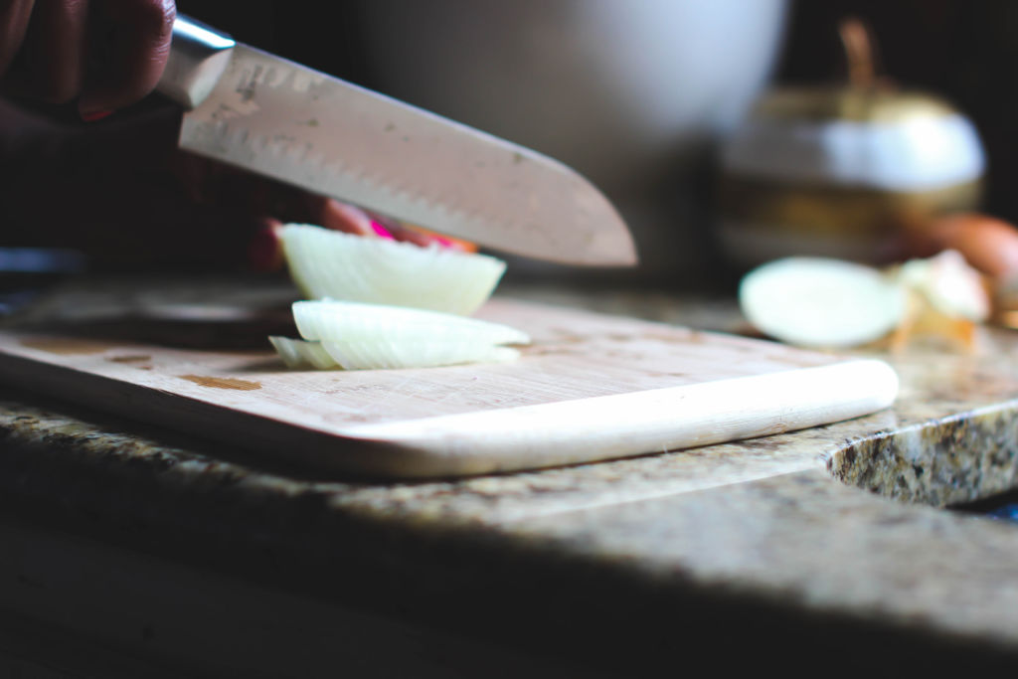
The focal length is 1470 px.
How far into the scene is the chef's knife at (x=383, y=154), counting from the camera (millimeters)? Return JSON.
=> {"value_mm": 588}
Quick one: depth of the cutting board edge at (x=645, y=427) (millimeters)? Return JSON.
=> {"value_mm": 468}
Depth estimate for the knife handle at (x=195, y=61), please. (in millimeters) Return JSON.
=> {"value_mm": 554}
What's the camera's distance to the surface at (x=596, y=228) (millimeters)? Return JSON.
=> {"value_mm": 611}
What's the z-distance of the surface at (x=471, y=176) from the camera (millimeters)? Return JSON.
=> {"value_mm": 592}
